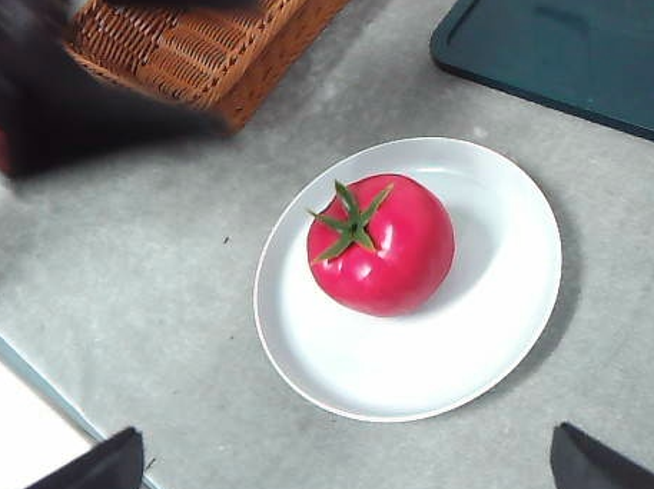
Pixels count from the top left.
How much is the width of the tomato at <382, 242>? I'd estimate 81 millimetres.
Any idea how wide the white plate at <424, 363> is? Maybe 184 millimetres.
